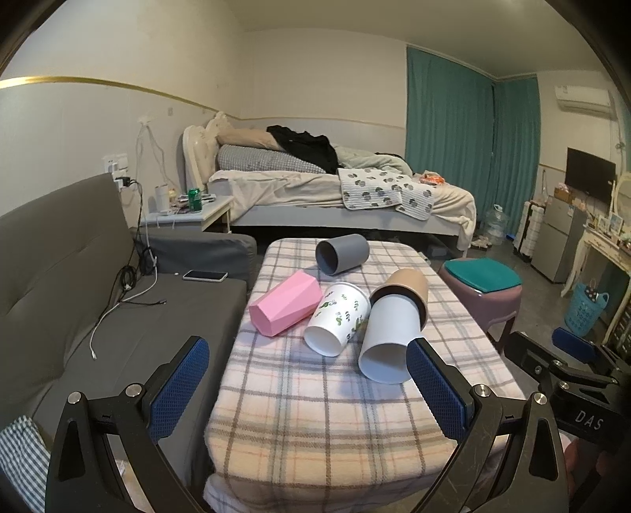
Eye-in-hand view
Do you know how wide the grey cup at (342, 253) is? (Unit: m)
Approximately 0.071 m
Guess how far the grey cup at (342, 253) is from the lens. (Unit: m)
Approximately 0.462 m
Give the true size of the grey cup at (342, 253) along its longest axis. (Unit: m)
Approximately 0.116 m
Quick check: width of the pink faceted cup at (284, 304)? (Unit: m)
Approximately 0.061 m
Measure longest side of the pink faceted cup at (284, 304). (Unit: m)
Approximately 0.111 m
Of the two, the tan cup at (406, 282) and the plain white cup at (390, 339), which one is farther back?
The tan cup
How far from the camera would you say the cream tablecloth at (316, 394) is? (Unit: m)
Approximately 0.244 m
